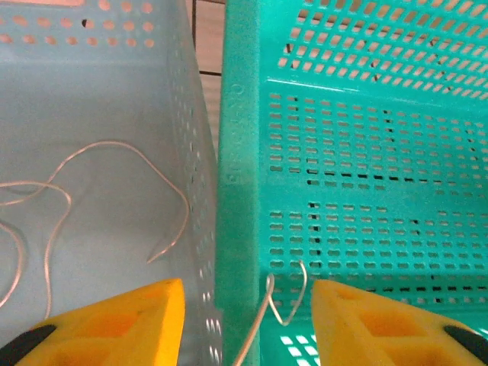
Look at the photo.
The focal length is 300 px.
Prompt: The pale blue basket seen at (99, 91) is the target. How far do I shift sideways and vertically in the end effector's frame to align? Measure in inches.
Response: 4.7 to the left; 1.2 up

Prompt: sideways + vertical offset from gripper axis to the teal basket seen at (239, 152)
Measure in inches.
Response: 0.1 to the left; 1.1 up

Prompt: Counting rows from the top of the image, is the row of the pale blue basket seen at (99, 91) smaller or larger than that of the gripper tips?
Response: smaller

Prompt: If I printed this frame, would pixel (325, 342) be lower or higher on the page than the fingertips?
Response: lower

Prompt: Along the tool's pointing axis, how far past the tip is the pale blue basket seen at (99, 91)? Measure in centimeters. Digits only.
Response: 18.3

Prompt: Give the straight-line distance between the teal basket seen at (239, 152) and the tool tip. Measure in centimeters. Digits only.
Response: 6.0

